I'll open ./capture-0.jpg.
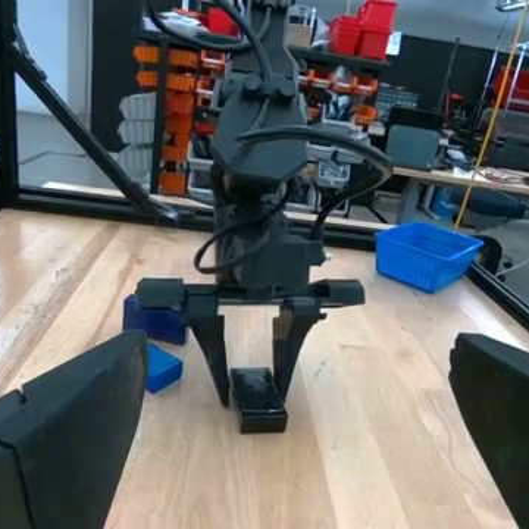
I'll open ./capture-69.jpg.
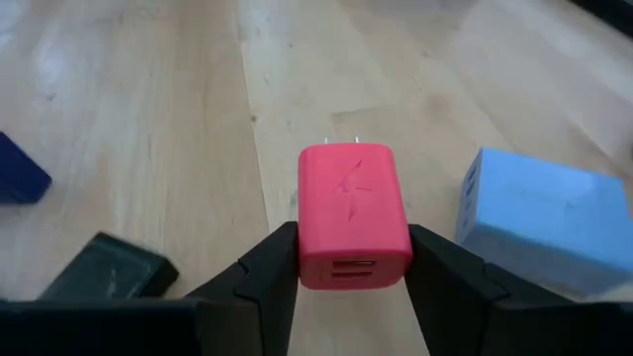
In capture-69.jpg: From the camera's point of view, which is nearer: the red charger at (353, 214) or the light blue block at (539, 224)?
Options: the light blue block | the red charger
the red charger

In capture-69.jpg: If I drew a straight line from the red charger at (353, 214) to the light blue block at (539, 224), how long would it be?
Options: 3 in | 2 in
3 in

